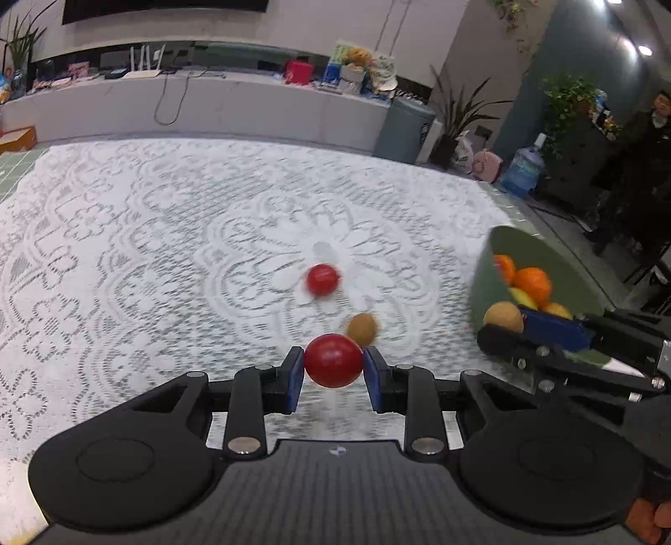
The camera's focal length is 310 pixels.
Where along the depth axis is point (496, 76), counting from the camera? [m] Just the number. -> 1.720
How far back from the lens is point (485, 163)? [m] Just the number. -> 2.004
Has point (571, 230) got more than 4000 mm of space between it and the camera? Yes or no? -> no
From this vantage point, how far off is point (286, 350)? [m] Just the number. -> 0.231
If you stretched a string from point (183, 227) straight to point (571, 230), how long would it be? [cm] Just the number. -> 294.2
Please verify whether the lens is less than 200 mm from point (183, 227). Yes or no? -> no
